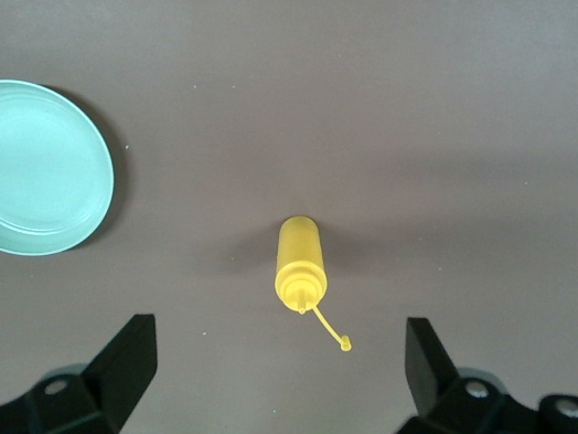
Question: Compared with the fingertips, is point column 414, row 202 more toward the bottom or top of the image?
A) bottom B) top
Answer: B

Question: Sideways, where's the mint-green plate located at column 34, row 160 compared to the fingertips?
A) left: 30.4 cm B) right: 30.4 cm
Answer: A

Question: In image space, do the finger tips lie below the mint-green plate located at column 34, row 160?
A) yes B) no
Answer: A

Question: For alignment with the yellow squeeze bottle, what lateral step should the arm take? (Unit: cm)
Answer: right: 0.3 cm

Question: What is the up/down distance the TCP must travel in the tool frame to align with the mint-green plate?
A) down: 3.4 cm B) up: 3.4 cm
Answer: B

